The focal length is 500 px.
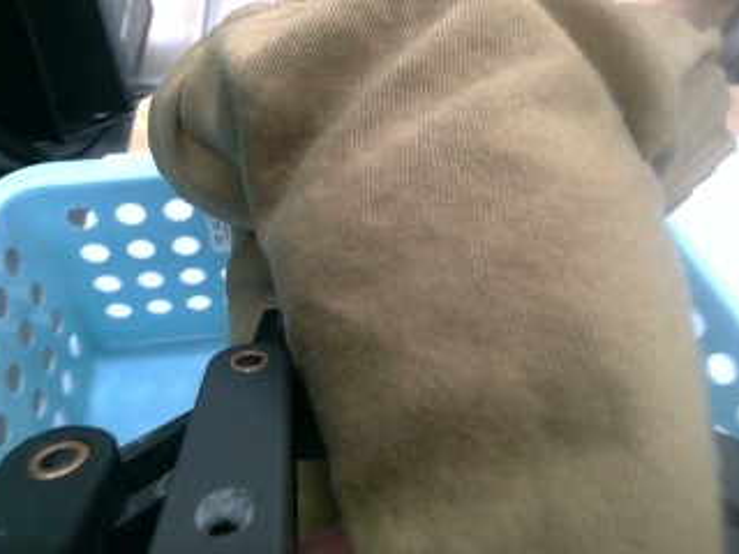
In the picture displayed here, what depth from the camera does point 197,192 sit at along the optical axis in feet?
0.351

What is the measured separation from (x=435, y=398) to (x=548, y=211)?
2.8 cm

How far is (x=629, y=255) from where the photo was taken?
64 mm

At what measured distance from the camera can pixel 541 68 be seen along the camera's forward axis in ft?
0.225

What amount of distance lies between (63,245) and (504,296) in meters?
0.155

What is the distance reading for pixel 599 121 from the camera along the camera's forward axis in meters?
0.070

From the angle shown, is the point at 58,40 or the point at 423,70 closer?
the point at 423,70

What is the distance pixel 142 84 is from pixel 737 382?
1666 millimetres

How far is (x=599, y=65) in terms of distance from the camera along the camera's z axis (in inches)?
3.08

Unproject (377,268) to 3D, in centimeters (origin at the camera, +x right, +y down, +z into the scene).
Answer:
(0.1, -0.1, 7.1)

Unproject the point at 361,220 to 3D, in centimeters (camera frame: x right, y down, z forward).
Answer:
(-0.1, -0.8, 7.2)

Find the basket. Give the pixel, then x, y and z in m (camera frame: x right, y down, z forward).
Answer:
(35, 312), at (-0.106, 0.011, 0.154)

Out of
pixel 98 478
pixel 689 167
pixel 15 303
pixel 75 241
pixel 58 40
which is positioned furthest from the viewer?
pixel 58 40

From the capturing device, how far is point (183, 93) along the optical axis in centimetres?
9.7

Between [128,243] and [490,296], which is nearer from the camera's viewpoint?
[490,296]

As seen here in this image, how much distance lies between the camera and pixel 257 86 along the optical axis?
7.7cm

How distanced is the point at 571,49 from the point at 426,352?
0.047 metres

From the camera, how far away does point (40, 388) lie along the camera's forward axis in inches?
6.00
